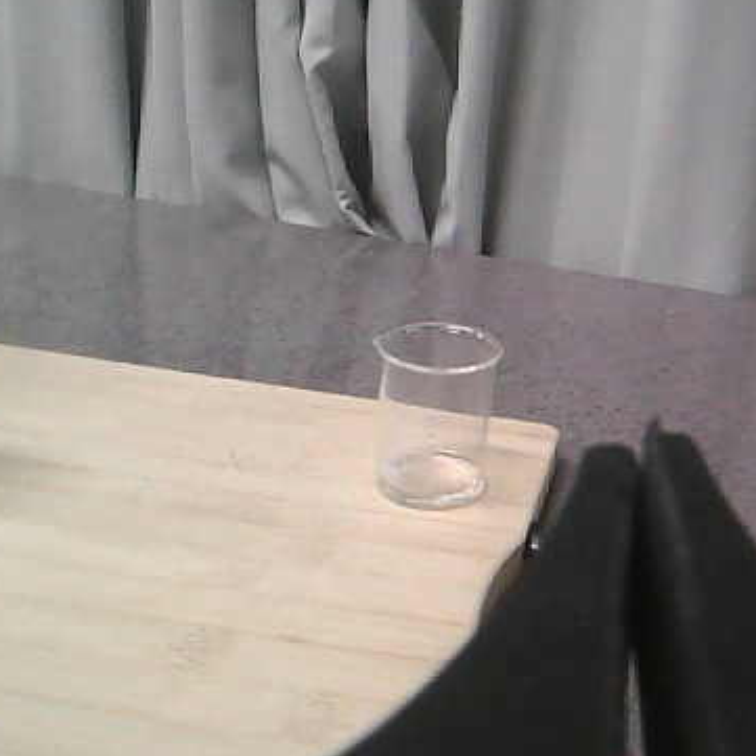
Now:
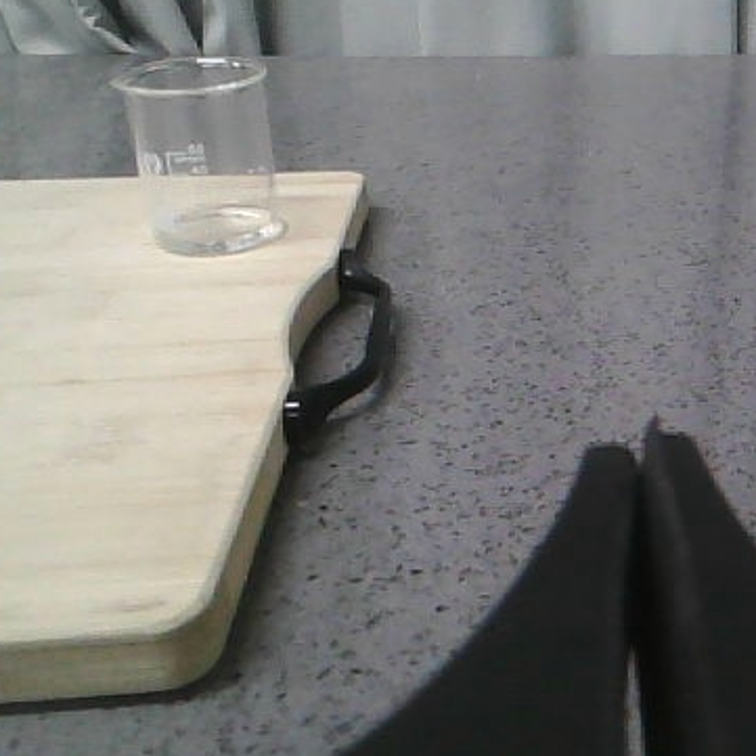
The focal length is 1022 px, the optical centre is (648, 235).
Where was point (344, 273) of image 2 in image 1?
[529, 547]
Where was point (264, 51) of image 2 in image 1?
[483, 250]
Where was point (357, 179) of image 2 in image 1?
[553, 435]
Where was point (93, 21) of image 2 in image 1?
[345, 204]
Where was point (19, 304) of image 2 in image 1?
[260, 535]
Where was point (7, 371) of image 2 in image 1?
[244, 616]
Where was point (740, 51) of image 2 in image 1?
out of view
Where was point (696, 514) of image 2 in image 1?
on the gripper
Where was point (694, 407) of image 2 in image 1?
out of view
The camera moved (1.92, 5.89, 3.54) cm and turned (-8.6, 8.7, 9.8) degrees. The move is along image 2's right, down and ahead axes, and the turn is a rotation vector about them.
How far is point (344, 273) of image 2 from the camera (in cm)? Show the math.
Same point in image 1: (529, 547)
Lens distortion: small
Corrected for the turn = (529, 547) rotated by (8.6, -8.7, -9.8) degrees = (417, 420)
Disparity in y = 420 - 273 = 147 px
Pixels from centre = 420 - 235 = 185 px
Depth = (focal length * move down - pixels from centre * move ahead) / disparity = (1022 * 5.89 - 185 * 3.54) / 147 = (6019.58 - 654.9) / 147 = 5364.68 / 147 = 36.5 cm
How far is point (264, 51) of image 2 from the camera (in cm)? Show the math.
Same point in image 1: (483, 250)
Lens distortion: small
Corrected for the turn = (483, 250) rotated by (8.6, -8.7, -9.8) degrees = (309, 137)
Disparity in y = 137 - 51 = 86 px
Pixels from centre = 137 - 235 = -98 px
Depth = (focal length * move down - pixels from centre * move ahead) / disparity = (1022 * 5.89 - (-98) * 3.54) / 86 = (6019.58 - (-346.92)) / 86 = 6366.5 / 86 = 74.0 cm
